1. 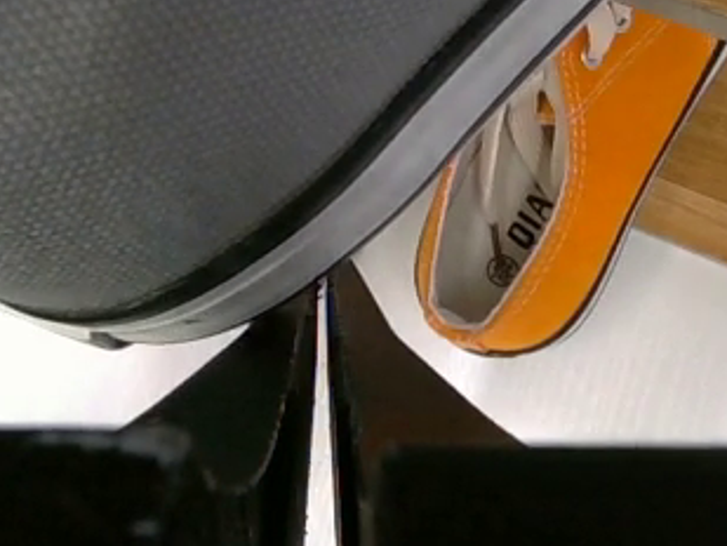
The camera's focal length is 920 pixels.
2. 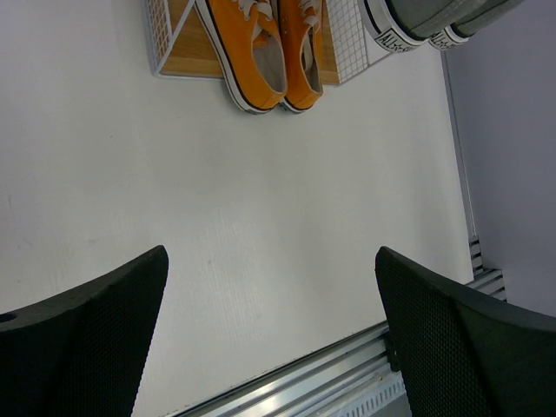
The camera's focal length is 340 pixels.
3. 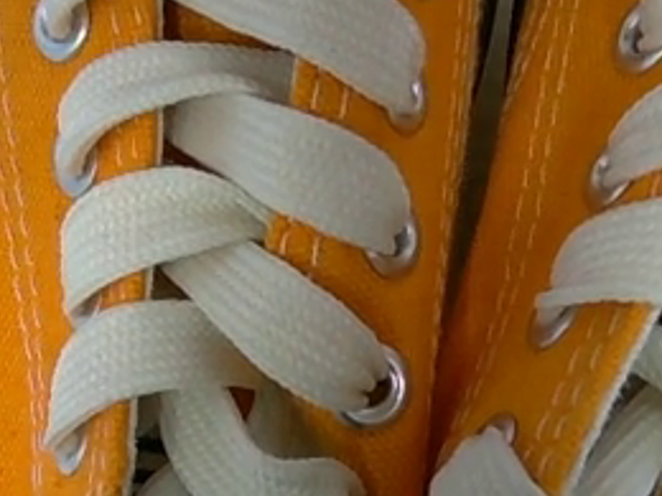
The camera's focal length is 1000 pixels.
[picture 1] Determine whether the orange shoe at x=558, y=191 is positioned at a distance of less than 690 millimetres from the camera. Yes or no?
yes

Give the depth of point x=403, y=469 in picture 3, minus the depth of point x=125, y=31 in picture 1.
44 millimetres

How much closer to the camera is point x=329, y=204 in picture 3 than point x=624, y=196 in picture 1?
189 millimetres

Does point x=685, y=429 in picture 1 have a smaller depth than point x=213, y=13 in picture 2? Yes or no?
yes

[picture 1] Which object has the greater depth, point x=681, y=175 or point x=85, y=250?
point x=681, y=175

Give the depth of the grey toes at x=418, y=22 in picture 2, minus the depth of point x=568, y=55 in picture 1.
-39 millimetres

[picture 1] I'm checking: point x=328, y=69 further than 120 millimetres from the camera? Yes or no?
no

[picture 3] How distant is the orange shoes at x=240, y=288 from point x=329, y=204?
roughly 14 millimetres

